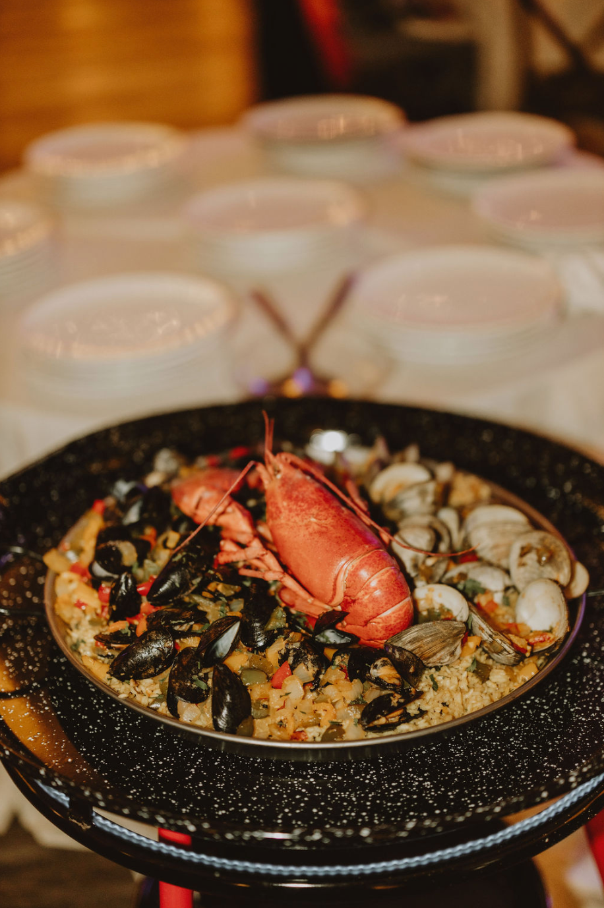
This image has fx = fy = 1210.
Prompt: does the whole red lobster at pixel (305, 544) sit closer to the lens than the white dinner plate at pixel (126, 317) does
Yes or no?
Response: yes

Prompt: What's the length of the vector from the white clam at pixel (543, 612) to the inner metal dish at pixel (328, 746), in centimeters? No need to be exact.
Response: about 20 centimeters

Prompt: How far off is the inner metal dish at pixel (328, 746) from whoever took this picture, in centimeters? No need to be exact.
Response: about 81 centimeters

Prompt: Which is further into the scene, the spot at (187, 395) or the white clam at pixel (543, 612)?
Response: the spot at (187, 395)

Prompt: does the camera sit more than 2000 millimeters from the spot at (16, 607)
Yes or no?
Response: no

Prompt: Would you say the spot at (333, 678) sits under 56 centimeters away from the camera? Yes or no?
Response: no

